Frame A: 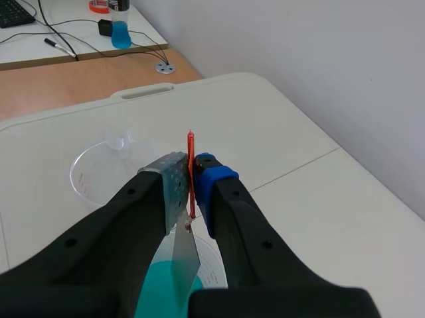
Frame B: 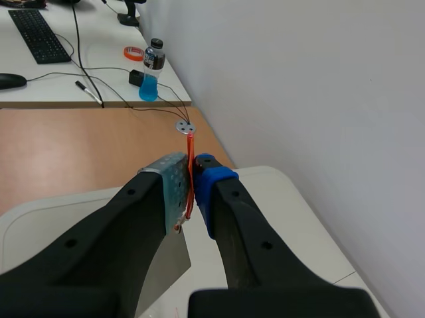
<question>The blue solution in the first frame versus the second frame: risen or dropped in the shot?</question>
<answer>risen</answer>
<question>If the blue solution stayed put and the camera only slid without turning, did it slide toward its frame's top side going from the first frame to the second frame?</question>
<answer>yes</answer>
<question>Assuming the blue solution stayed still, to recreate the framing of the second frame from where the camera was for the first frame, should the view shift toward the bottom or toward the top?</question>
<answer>toward the top</answer>
